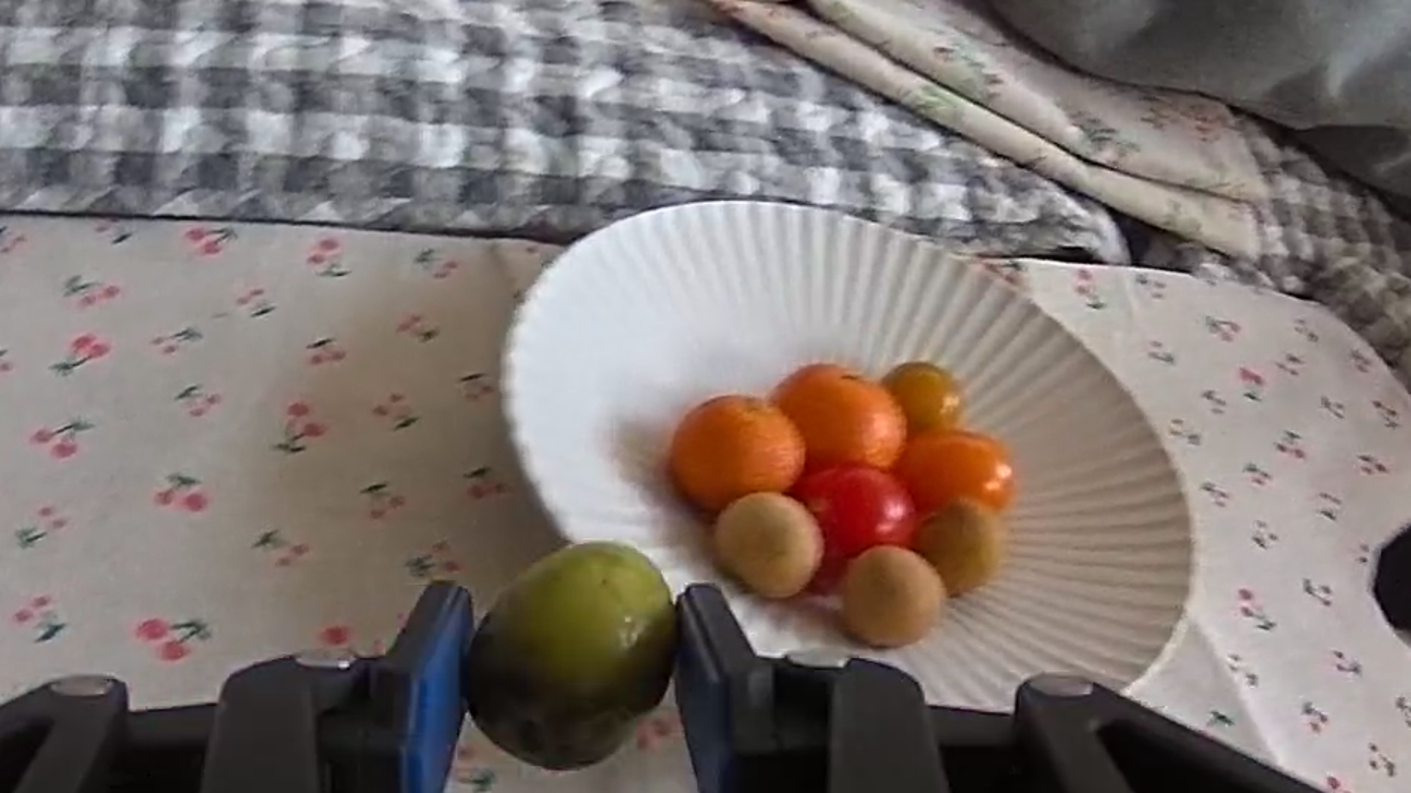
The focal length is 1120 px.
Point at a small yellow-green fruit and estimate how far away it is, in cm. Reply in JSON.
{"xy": [572, 655], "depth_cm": 13.4}
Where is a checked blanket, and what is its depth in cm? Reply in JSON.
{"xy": [111, 0], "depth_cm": 38.4}
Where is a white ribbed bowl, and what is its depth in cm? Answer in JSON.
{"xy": [636, 330], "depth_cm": 34.4}
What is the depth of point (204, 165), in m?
0.376
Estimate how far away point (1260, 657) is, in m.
0.317
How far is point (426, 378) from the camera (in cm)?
34.7
